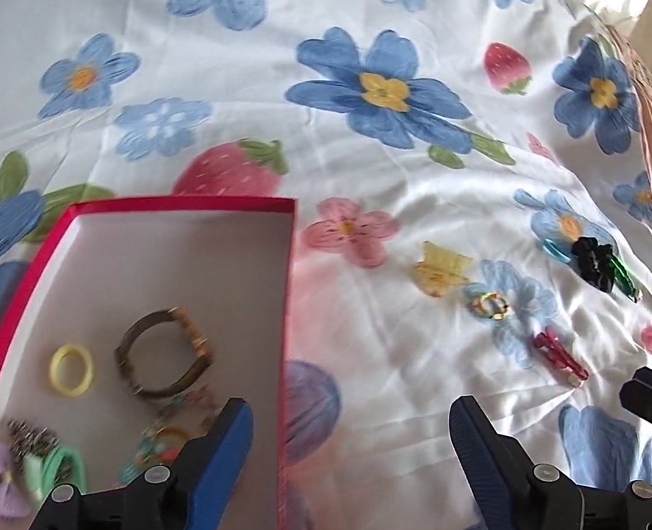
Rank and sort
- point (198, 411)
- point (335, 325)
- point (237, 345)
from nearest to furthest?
1. point (198, 411)
2. point (237, 345)
3. point (335, 325)

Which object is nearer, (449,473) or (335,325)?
(449,473)

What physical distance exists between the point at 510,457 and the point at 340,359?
0.506 feet

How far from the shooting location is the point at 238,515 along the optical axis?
0.146 m

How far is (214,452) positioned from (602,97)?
2.895ft

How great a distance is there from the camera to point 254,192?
0.320m

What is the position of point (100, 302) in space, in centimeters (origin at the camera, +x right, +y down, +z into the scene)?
(-16.8, 2.2, 22.9)

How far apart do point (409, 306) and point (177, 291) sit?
0.169m

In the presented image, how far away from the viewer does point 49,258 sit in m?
0.234

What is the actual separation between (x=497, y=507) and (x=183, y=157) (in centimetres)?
38.8

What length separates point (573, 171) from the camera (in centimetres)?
59.3

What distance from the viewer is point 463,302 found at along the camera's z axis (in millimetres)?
271

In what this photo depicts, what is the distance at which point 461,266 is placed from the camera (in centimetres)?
26.2

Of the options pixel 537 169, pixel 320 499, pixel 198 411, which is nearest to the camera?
pixel 320 499

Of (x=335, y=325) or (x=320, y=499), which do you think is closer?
(x=320, y=499)

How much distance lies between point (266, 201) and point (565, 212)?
1.270 ft

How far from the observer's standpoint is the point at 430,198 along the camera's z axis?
0.347m

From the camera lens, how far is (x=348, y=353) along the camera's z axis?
225 millimetres

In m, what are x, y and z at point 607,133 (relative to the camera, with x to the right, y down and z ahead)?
(0.590, -0.311, 0.559)

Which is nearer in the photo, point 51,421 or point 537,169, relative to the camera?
point 51,421

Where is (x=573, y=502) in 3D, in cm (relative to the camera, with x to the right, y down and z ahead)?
(5.4, 5.0, 5.1)

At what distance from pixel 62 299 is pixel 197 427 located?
15.9 centimetres

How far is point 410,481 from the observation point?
6.54 inches
